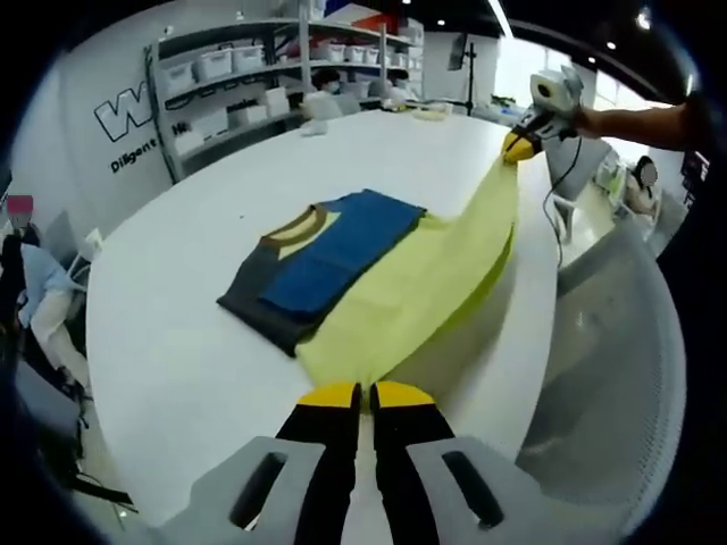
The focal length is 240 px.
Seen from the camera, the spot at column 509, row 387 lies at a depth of 21.3 cm.
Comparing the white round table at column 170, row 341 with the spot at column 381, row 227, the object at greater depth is the spot at column 381, row 227.
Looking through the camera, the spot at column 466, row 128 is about 110.6 cm away.
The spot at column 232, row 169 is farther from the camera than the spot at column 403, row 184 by 15.6 cm.
